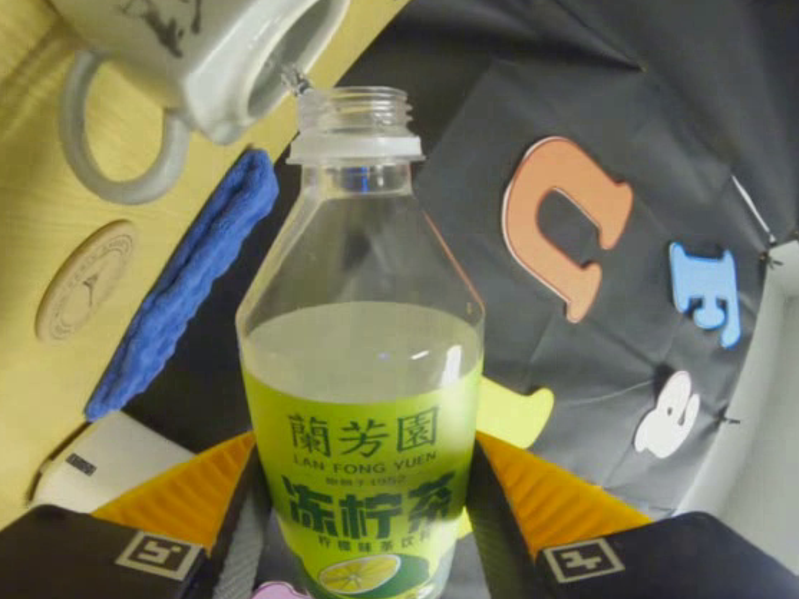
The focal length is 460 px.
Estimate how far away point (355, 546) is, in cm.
9.8
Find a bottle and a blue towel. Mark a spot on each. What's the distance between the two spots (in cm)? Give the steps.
Bottle: at (363, 303), depth: about 9.9 cm
Blue towel: at (235, 209), depth: about 45.6 cm
Gap across the image: about 14.8 cm
Depth gap = 45.6 - 9.9 = 35.7 cm
Total distance = sqrt(gap across the image^2 + depth gap^2) = sqrt(14.8^2 + 35.7^2) = 38.6 cm
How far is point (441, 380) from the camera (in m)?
0.096
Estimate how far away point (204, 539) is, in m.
0.072
